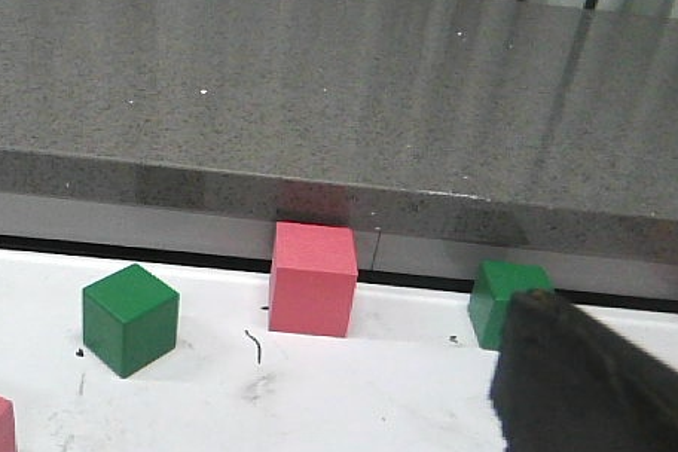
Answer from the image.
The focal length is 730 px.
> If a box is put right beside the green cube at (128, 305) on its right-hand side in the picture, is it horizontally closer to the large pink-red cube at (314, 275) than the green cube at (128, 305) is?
Yes.
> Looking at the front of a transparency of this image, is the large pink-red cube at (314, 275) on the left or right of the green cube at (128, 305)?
Right.
